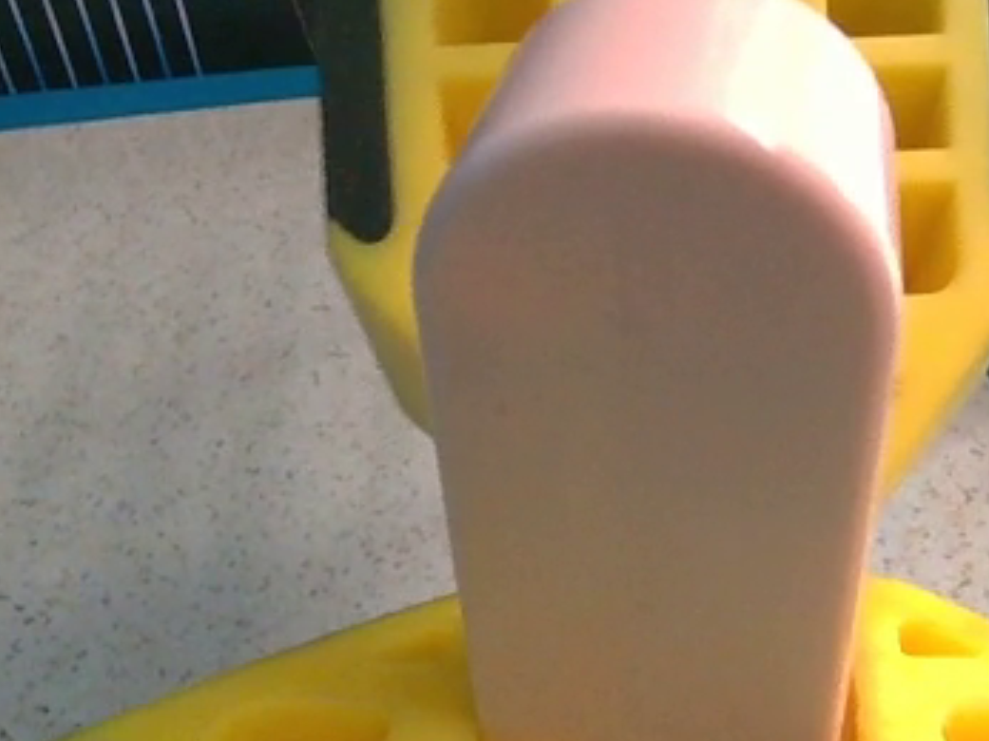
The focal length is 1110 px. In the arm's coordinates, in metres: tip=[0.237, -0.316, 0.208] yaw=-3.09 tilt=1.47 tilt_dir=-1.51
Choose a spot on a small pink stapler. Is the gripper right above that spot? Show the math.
Small pink stapler: at (665, 423)
Where the gripper would land: below the picture
Offset right in the picture ≈ 0.003 m
Offset up in the picture ≈ -0.023 m, ignoring height (the point only appears above the landing spot because of the viewpoint)
Picture right, in the arm's axes = (cos(yaw), sin(yaw)) = (cos(-3.09), sin(-3.09)) = (-0.999, -0.052)
Picture up, in the arm's axes = (-sin(yaw), cos(yaw)) = (0.052, -0.999)
Move = offset right × picture right + offset up × picture up = 0.003 × (-0.999, -0.052) + (-0.023) × (0.052, -0.999) = (-0.004, 0.023) m
Goal = tip + move = (0.237, -0.316) + (-0.004, 0.023) = (0.233, -0.293) m
Distance to move = √((-0.004)² + 0.023²) = 0.023 m
Lined up (within 0.02 m)? 0.023 ≥ 0.02, so no
